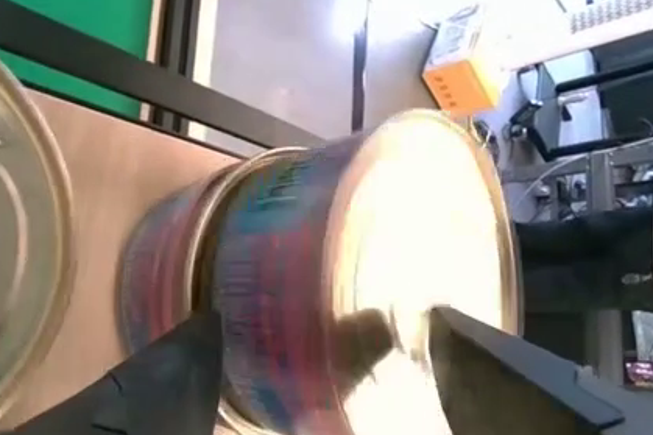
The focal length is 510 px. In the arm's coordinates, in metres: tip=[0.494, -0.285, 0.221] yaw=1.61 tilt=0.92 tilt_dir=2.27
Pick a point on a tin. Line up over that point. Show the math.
Tin: pixel (401, 289)
Where the gripper would land: (337, 329)
Gap right in the picture: about 0.006 m
Gap up in the picture: about 0.009 m
Picture right, in the arm's axes = (cos(yaw), sin(yaw)) = (cos(1.61), sin(1.61)) = (-0.039, 0.999)
Picture up, in the arm's axes = (-sin(yaw), cos(yaw)) = (-0.999, -0.039)
Move = gap right * picture right + gap up * picture up = 0.006 * (-0.039, 0.999) + 0.009 * (-0.999, -0.039) = (-0.009, 0.006) m
New position = tip + move = (0.494, -0.285) + (-0.009, 0.006) = (0.485, -0.279) m
Distance to move = sqrt((-0.009)^2 + 0.006^2) = 0.011 m
Lined up before moving (within 0.02 m)? 0.011 < 0.02, so yes
